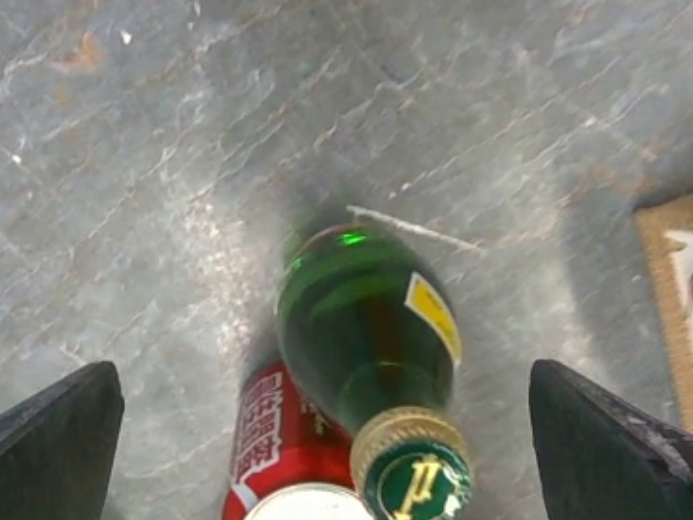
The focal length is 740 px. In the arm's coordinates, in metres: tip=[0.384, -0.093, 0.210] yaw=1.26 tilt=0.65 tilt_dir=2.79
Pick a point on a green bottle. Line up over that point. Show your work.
Green bottle: pixel (369, 335)
Spot straight below the gripper: (312, 234)
Gap right in the picture ≈ 0.015 m
Gap up in the picture ≈ -0.015 m
Picture right, in the arm's axes = (cos(yaw), sin(yaw)) = (cos(1.26), sin(1.26)) = (0.306, 0.952)
Picture up, in the arm's axes = (-sin(yaw), cos(yaw)) = (-0.952, 0.306)
Move = gap right × picture right + gap up × picture up = 0.015 × (0.306, 0.952) + (-0.015) × (-0.952, 0.306) = (0.019, 0.010) m
Goal = tip + move = (0.384, -0.093) + (0.019, 0.010) = (0.403, -0.083) m
Length of the move = √(0.019² + 0.010²) = 0.021 m
Lined up before moving (within 0.02 m)? 0.021 ≥ 0.02, so no
